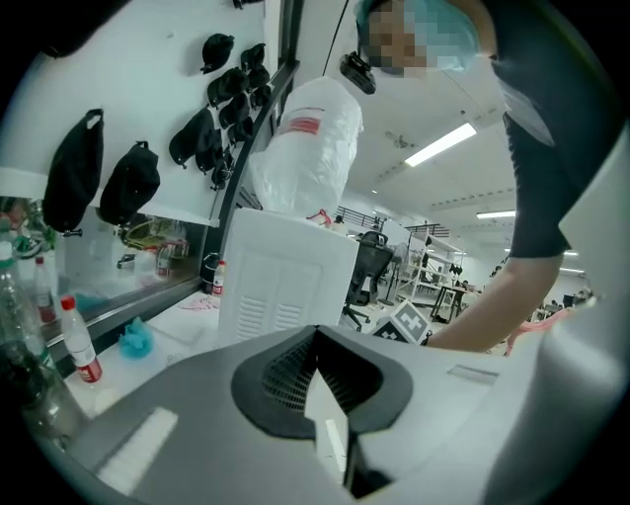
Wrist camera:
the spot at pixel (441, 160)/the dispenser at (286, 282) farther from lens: the spot at pixel (441, 160)
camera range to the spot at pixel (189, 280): 0.727 metres
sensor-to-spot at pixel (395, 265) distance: 3.221 metres
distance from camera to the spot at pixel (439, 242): 3.109 metres
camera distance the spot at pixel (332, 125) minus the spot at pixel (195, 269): -0.488 metres
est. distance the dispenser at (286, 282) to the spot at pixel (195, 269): 0.878 metres
